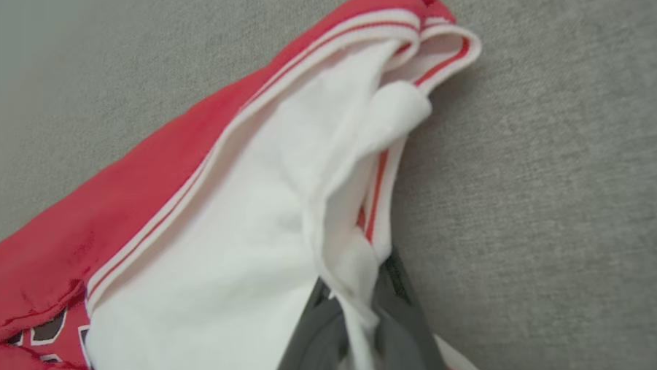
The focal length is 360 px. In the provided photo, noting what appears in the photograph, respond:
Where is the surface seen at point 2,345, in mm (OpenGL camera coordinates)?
(-169, -83, -191)

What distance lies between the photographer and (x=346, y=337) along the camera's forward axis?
2.73 inches

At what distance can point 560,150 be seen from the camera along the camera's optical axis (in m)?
0.079

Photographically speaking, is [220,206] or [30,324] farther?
[30,324]

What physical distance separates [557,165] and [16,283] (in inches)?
9.21

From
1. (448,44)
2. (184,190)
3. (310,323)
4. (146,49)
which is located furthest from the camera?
(146,49)

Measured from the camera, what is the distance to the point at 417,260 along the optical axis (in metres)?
0.092

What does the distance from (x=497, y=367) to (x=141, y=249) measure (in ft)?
0.381

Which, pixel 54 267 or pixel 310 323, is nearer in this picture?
pixel 310 323

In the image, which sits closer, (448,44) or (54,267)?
(448,44)

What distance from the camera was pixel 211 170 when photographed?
0.383 feet

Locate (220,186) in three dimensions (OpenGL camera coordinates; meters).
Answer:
(-0.034, -0.001, -0.117)

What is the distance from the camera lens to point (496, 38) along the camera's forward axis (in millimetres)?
95

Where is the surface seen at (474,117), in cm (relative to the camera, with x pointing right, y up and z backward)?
(3.8, 1.8, -9.3)

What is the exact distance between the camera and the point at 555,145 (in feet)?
0.261

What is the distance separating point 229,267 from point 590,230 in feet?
0.302

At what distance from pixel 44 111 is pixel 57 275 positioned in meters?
0.192

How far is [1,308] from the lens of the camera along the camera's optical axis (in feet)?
0.614

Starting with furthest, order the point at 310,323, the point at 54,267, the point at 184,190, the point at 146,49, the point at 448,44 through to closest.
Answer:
the point at 146,49 > the point at 54,267 > the point at 184,190 > the point at 448,44 > the point at 310,323

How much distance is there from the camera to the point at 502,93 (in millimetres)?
90

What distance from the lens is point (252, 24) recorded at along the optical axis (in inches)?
6.41

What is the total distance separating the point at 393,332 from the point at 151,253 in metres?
0.096

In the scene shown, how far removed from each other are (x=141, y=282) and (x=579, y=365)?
0.127 meters
